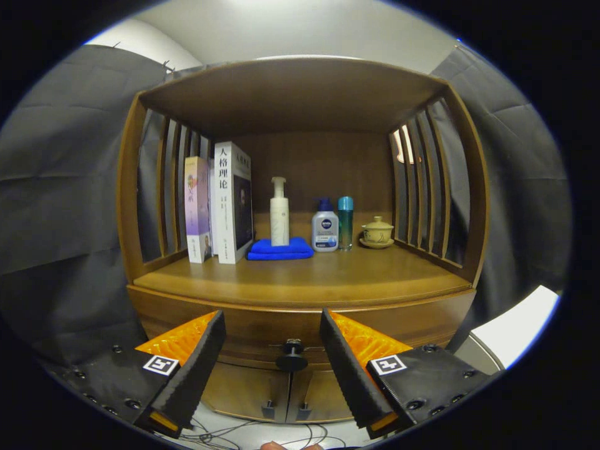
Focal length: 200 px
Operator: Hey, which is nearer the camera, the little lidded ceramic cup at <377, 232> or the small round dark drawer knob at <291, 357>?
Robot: Should be the small round dark drawer knob.
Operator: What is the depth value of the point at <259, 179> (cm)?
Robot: Its depth is about 55.5 centimetres.
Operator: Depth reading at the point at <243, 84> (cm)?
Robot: Approximately 26.2 centimetres.
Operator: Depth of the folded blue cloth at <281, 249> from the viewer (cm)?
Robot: Its depth is about 39.9 centimetres.
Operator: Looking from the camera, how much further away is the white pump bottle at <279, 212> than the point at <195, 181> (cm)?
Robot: The gap is 10.4 centimetres.
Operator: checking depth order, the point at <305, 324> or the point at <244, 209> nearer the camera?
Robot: I'd say the point at <305, 324>.
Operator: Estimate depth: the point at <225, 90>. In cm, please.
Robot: It's roughly 27.5 centimetres from the lens.
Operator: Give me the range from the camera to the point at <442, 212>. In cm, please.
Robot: The point at <442, 212> sits about 31.5 centimetres away.
